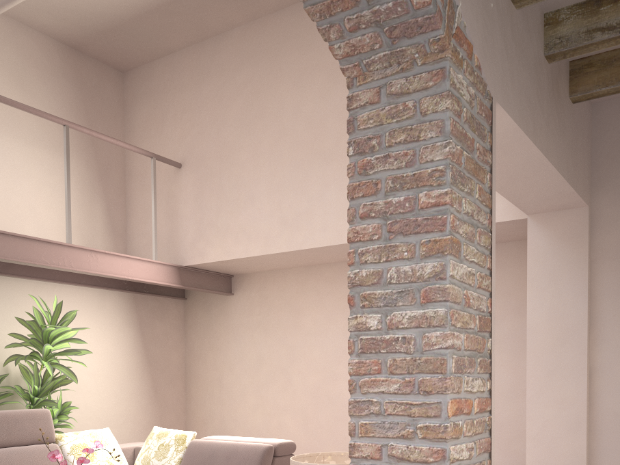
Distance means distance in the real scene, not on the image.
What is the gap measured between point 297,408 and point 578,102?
364 cm

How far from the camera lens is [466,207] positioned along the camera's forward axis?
2.23 m

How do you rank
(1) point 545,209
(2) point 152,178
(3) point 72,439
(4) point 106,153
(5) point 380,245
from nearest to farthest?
(5) point 380,245
(1) point 545,209
(3) point 72,439
(2) point 152,178
(4) point 106,153

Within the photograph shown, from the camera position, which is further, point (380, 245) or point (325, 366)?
point (325, 366)

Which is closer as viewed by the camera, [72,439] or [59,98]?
[72,439]

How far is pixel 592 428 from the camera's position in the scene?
3.74 m

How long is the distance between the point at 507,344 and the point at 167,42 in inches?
164

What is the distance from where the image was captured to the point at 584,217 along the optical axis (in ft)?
13.1

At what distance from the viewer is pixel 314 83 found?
5.57 m

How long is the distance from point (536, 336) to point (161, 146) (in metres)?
4.15

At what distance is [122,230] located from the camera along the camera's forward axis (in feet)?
21.8

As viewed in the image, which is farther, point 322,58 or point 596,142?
point 322,58

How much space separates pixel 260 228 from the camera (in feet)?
18.5

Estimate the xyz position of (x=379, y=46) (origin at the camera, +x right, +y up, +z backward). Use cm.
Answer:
(24, 60, -229)

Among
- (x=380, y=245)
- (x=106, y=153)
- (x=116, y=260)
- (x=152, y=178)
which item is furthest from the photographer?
(x=106, y=153)

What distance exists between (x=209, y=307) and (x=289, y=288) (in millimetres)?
1090

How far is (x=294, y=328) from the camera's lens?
20.0 feet

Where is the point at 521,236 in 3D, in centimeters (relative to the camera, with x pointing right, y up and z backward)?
(162, -2, -483)

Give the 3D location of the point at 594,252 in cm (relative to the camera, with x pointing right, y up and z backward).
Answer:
(182, -12, -399)

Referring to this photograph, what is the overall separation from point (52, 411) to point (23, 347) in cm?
82

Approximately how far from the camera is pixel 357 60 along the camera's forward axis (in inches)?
93.1

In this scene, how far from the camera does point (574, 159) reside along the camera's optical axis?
12.2ft

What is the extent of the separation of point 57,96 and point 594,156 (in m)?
4.73
